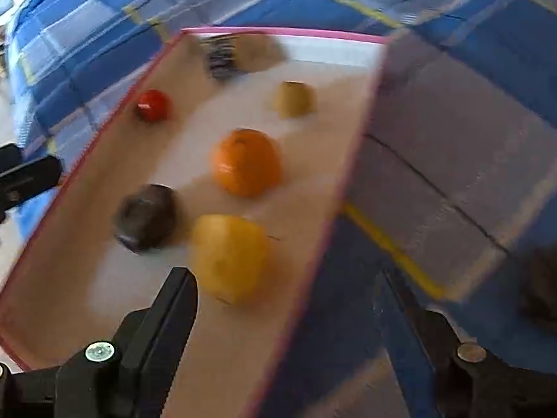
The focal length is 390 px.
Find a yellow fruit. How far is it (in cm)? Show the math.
Location: (230, 247)
Endpoints: (222, 299), (233, 215)
Apparent span = √((233 - 222)² + (299 - 215)²) = 85 px
Actual span ≈ 4.4 cm
Depth = focal length · actual span / apparent span = 390 · 4.4 / 85 = 20.2 cm
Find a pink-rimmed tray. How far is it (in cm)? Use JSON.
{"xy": [70, 287], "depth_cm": 23.0}
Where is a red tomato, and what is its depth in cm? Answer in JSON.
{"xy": [152, 105], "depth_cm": 29.5}
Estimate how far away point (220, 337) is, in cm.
19.5
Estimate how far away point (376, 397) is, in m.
0.164
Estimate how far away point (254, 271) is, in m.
0.193
